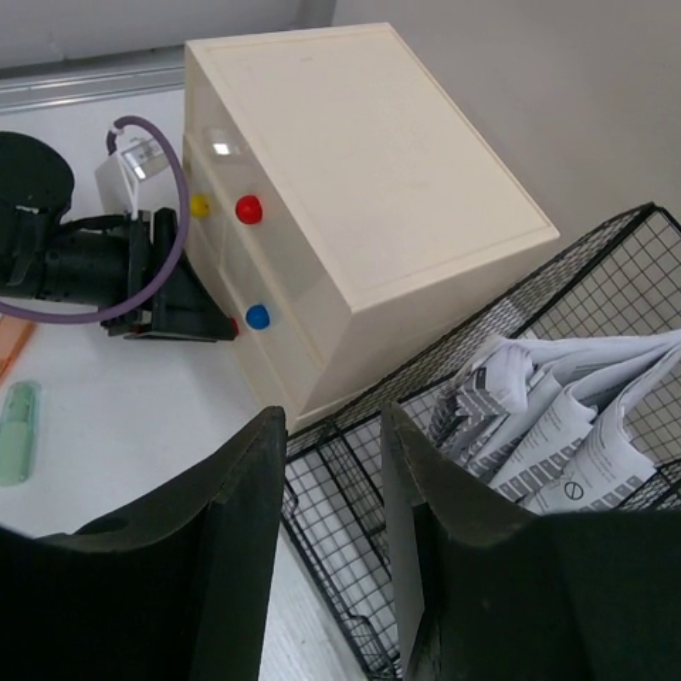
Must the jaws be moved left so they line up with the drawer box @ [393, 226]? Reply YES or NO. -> NO.
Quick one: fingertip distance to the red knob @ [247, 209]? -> 24.3 cm.
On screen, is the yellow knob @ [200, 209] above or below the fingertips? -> Above.
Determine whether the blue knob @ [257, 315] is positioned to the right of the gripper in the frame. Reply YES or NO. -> NO.
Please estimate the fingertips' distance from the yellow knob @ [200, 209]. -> 35.0 cm.
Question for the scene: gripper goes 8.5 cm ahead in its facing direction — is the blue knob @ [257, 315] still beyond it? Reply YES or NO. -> YES.
